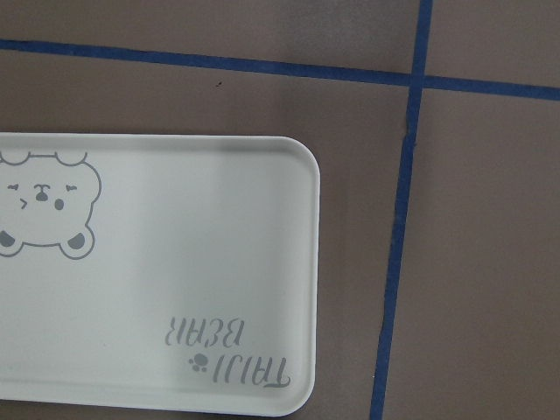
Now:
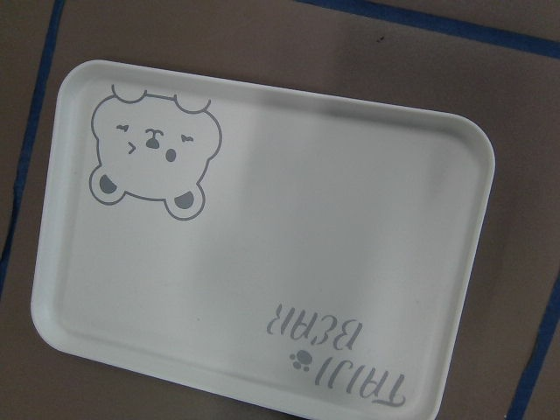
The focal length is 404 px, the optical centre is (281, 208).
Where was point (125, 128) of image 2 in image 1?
[15, 187]
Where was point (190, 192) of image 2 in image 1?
[80, 234]
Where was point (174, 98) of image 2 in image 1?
[55, 155]
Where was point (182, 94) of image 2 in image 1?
[61, 150]
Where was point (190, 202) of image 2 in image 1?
[82, 242]
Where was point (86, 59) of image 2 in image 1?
out of view
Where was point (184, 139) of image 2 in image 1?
[68, 189]
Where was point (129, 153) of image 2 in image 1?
[21, 208]
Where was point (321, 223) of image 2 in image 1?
[196, 241]
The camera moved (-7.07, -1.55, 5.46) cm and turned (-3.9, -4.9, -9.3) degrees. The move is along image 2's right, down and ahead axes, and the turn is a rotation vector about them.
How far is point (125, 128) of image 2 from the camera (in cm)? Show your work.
Match in image 1: (15, 187)
Lens distortion: small
With the camera's turn undone = (15, 187) rotated by (3.9, 4.9, 9.3) degrees = (68, 123)
Disparity in x = 68 − 125 = -57 px
Pixels from centre = 68 − 281 = -213 px
Depth = (focal length × move right − pixels from centre × move ahead) ÷ disparity = (404 × (-7.07) − (-213) × 5.46) ÷ (-57) = (-2856.28 − (-1162.98)) ÷ (-57) = -1693.3 ÷ (-57) = 29.7 cm
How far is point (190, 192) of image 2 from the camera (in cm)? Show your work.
Match in image 1: (80, 234)
Lens distortion: small
With the camera's turn undone = (80, 234) rotated by (3.9, 4.9, 9.3) degrees = (122, 177)
Disparity in x = 122 − 190 = -68 px
Pixels from centre = 122 − 281 = -159 px
Depth = (focal length × move right − pixels from centre × move ahead) ÷ disparity = (404 × (-7.07) − (-159) × 5.46) ÷ (-68) = (-2856.28 − (-868.14)) ÷ (-68) = -1988.14 ÷ (-68) = 29.2 cm
